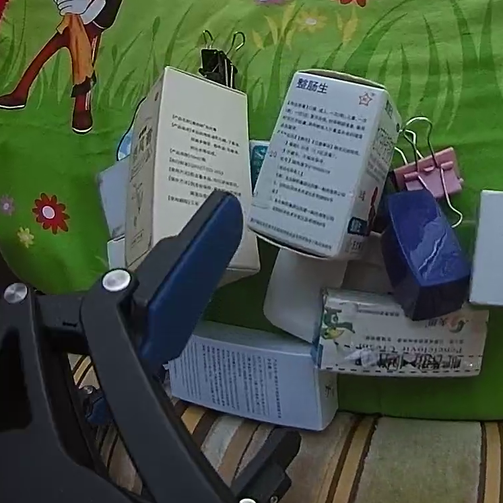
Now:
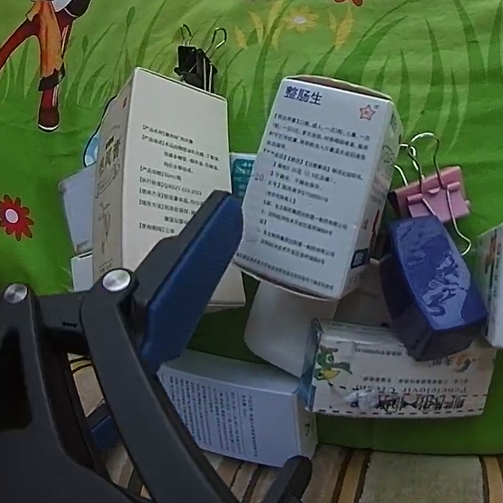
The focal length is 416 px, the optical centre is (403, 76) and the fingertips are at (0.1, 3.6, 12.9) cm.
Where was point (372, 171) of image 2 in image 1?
[368, 148]
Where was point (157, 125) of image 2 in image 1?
[185, 115]
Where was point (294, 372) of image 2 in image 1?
[306, 338]
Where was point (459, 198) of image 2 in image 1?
[453, 176]
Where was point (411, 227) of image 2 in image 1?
[403, 199]
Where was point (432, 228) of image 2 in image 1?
[425, 201]
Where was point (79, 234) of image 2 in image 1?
[114, 220]
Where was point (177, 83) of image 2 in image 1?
[202, 80]
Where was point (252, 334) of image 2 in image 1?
[270, 303]
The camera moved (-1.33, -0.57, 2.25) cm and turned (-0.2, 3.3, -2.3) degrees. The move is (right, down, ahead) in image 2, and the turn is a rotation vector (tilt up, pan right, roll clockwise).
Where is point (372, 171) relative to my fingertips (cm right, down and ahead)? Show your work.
Match in image 1: (368, 148)
Lens distortion: small
Corrected for the turn = (368, 148) rotated by (0.2, -3.3, 2.3) degrees = (341, 145)
Parallax in x = 341 - 372 = -31 px
Pixels from centre = 341 - 403 = -62 px
Depth = (focal length · move right - pixels from centre · move ahead) / parallax = (416 · (-1.33) - (-62) · 2.25) / (-31) = (-553.28 - (-139.5)) / (-31) = -413.78 / (-31) = 13.3 cm
Right of the camera = (x - centre x) · depth / focal length = (372 - 403) · 13.3 / 416 = -1.0 cm
Down from the camera = (y - centre y) · depth / focal length = (171 - 76) · 13.3 / 416 = 3.0 cm
Offset = (right, down, depth) - fingertips = (-1.0, 3.0, 13.3) - (0.1, 3.6, 12.9) = (-1.1, -0.6, 0.4) cm
Is that point where the fingertips would close? maybe
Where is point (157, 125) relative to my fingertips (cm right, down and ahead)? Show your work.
Match in image 1: (185, 115)
Lens distortion: too large to triangulate
Depth by eye ≈ 14.4 cm
Right of the camera ≈ -9.8 cm
Down from the camera ≈ 2.0 cm
Offset = (right, down, depth) - fingertips = (-9.8, 2.0, 14.4) - (0.1, 3.6, 12.9) = (-9.9, -1.6, 1.5) cm
Is that point where the fingertips would close? no
